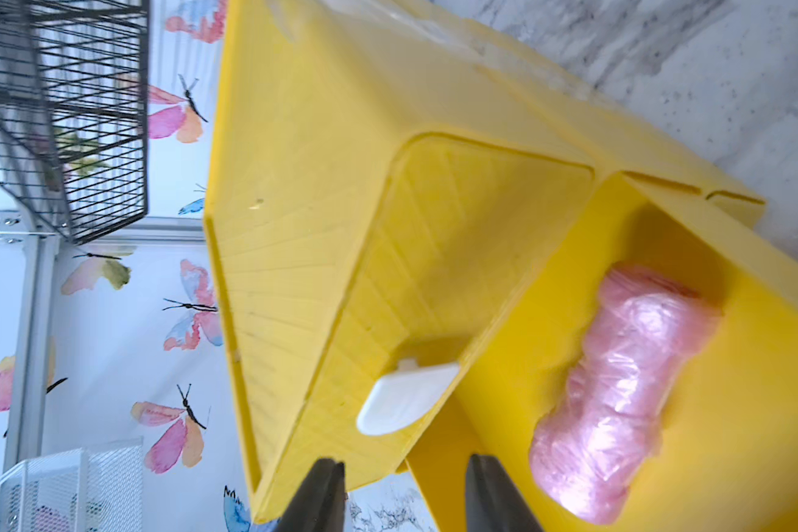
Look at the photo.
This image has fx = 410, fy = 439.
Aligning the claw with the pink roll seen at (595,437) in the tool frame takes 0.082 metres right and 0.051 metres down.
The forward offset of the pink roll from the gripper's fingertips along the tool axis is 0.056 metres.
